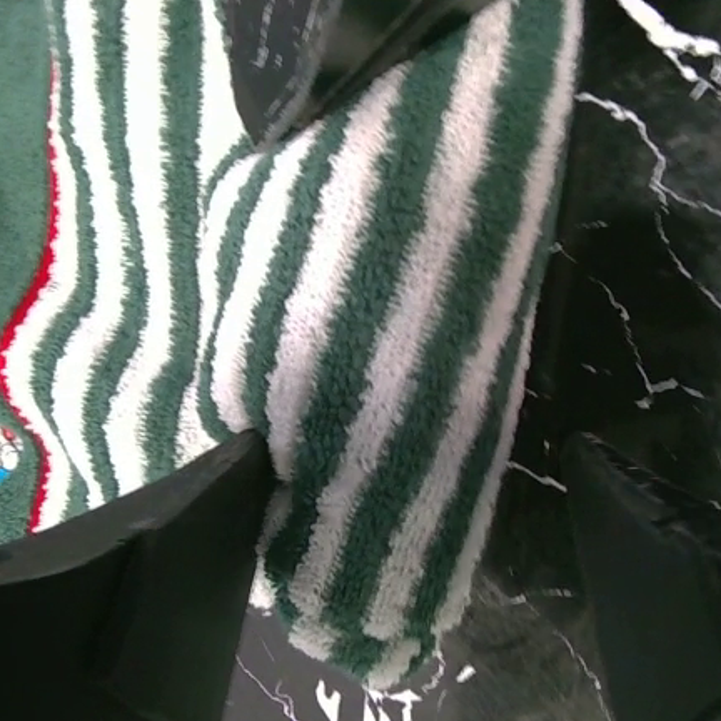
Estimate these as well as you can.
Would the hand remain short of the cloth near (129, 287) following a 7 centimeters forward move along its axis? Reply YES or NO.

NO

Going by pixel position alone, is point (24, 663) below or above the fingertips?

below

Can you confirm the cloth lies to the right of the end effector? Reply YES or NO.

NO

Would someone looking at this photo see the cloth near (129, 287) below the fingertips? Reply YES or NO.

NO

